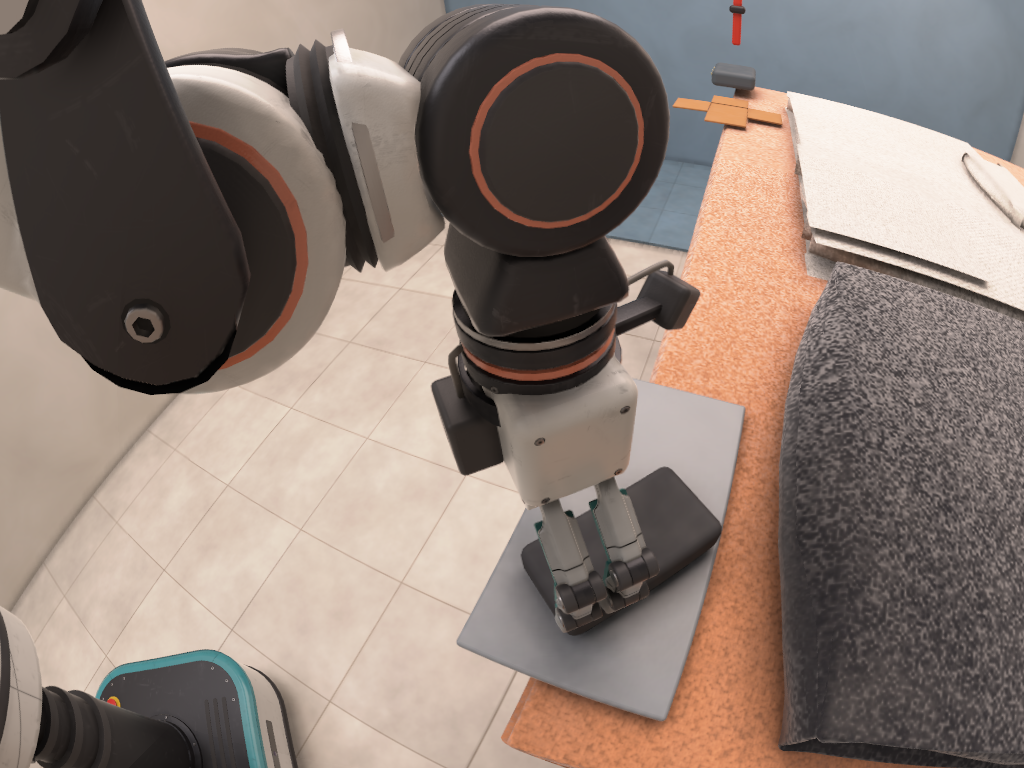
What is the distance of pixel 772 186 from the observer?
753 millimetres

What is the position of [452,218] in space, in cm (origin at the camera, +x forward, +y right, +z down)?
(12.2, -1.5, -4.2)

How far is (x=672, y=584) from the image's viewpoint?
0.320m

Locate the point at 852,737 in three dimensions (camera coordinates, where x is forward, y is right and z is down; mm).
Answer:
(178, 183, 190)

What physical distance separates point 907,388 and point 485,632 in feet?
1.284

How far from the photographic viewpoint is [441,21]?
12.7 centimetres

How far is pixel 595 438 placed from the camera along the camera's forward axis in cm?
19.2

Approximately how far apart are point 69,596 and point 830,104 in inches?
105.01

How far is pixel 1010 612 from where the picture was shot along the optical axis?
0.628 feet

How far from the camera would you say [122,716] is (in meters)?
0.519

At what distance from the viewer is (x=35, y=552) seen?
1.097 m

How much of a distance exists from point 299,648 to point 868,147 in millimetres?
1667

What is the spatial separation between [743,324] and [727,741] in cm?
41.5

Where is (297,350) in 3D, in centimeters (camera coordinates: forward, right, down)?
(12.9, -5.9, -0.9)

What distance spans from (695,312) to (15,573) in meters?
2.076

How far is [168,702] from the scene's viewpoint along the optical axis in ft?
2.283

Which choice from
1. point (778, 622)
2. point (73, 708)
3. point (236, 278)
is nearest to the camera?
point (236, 278)

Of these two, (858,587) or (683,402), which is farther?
(683,402)

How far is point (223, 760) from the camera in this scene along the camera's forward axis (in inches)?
24.61

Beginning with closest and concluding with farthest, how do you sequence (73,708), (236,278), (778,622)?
(236,278) < (778,622) < (73,708)

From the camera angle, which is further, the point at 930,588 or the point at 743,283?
the point at 743,283

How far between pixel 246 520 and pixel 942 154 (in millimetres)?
2039

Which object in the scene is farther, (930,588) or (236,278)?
(930,588)
